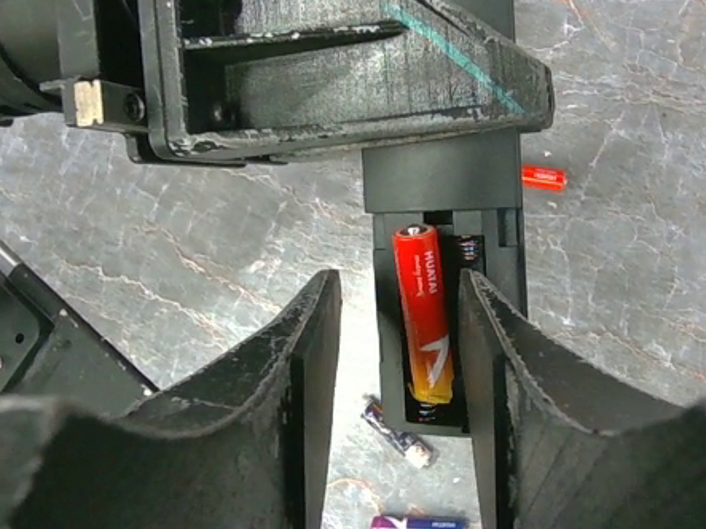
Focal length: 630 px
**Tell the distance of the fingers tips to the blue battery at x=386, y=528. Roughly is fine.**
around 185 mm

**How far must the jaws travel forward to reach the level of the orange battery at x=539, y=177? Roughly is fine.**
around 121 mm

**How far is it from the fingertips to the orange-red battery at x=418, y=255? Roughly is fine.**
around 12 mm

